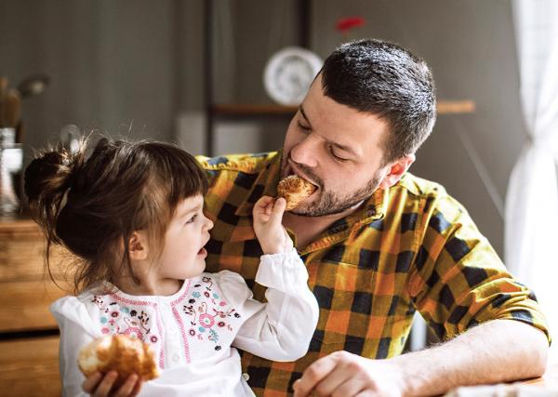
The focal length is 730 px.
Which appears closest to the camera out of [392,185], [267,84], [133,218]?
[133,218]

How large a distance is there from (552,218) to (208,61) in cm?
175

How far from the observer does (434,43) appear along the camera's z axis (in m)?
2.85

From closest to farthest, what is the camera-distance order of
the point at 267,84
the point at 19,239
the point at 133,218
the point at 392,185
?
the point at 133,218
the point at 392,185
the point at 19,239
the point at 267,84

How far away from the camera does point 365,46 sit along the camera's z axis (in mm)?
1578

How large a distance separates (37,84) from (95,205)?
1776mm

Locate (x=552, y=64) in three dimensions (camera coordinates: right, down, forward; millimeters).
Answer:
(819, -400, 2178)

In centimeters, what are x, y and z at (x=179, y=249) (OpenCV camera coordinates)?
(-18, 10, 136)

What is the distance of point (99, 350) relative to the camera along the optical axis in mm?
1082

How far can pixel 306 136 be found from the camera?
1528 millimetres

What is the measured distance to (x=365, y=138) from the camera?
4.93ft

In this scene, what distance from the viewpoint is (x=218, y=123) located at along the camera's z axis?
3.42 meters

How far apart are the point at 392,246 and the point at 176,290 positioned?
0.49 metres

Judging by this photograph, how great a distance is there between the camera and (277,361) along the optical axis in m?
1.50

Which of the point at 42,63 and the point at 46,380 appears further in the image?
the point at 42,63

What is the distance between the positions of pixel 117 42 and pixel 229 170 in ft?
6.11

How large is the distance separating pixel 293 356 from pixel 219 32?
7.85ft

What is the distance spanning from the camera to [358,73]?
59.1 inches

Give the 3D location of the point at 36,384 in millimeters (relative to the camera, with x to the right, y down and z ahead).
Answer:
(-813, 624, 2443)

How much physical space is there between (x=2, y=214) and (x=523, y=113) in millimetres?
1771

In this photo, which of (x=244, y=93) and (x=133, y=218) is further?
(x=244, y=93)

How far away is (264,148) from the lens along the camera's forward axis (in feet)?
12.1

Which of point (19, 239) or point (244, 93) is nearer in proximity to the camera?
point (19, 239)
